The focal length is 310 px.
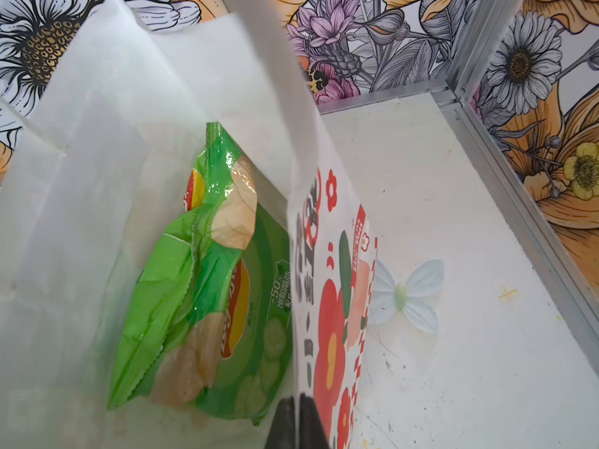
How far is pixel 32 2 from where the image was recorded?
335 millimetres

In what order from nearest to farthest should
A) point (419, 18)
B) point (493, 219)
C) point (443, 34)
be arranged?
point (493, 219), point (419, 18), point (443, 34)

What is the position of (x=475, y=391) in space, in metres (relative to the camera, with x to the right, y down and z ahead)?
(0.180, 0.161, 0.318)

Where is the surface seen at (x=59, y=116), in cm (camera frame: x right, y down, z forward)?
(-10.4, -4.3, 13.6)

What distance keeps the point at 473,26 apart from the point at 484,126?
0.14 m

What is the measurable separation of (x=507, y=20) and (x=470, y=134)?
0.482 feet

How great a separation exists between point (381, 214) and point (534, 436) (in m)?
0.26

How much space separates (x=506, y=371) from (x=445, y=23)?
1.481 feet

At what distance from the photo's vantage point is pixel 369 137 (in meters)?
0.48

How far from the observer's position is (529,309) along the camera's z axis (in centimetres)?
35.5

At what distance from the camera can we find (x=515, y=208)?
1.412 ft

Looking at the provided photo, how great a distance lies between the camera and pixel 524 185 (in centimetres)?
48.8

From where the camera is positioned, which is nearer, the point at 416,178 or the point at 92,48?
the point at 92,48

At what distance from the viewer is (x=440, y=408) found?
312 millimetres

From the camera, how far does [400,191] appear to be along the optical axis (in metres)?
0.43

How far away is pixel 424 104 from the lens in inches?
19.96

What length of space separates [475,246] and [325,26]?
33.6 centimetres

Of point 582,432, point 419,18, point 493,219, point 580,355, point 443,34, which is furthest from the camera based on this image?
point 443,34

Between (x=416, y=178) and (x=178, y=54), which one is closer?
(x=178, y=54)

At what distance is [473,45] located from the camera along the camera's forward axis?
502mm

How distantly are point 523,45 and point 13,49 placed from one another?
644mm

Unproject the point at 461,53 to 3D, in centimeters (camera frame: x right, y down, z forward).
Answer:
(26.1, -25.7, 52.1)

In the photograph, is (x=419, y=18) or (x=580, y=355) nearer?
(x=580, y=355)
